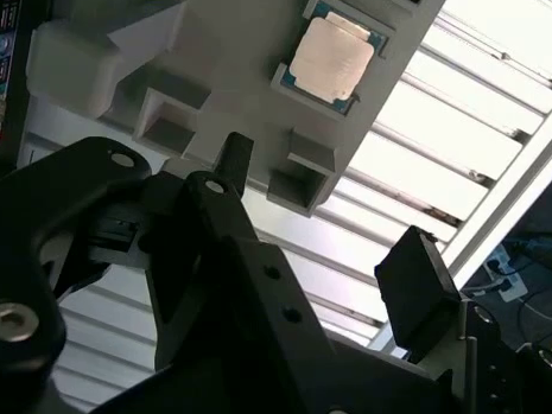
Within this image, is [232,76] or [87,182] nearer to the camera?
[87,182]

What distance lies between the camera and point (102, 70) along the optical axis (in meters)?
0.181

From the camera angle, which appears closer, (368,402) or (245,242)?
(368,402)

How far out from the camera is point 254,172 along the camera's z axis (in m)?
0.348

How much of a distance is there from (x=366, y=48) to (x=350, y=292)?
0.681ft

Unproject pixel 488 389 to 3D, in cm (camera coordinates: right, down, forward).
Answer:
(3.9, 3.3, 8.2)

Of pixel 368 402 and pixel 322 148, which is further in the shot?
pixel 322 148

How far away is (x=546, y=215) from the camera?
1.261 meters

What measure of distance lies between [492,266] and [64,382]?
1195mm

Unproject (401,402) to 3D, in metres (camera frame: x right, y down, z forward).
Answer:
(0.022, 0.034, 0.079)

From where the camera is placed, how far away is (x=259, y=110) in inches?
12.80

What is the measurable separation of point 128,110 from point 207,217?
26.2 centimetres

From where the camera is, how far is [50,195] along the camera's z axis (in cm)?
8.5

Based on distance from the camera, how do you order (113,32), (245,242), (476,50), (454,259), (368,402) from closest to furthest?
(368,402)
(245,242)
(113,32)
(476,50)
(454,259)

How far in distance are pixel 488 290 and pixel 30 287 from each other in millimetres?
1488

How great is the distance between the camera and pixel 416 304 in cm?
12.7

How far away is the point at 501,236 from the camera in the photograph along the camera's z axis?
0.366 metres

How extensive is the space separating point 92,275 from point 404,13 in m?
0.258

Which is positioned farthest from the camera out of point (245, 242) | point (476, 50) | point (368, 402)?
point (476, 50)

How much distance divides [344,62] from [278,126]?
0.065 meters

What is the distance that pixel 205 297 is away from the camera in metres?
0.088

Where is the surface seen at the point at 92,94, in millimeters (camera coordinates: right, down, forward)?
(-71, -43, 184)

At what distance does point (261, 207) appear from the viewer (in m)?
0.369
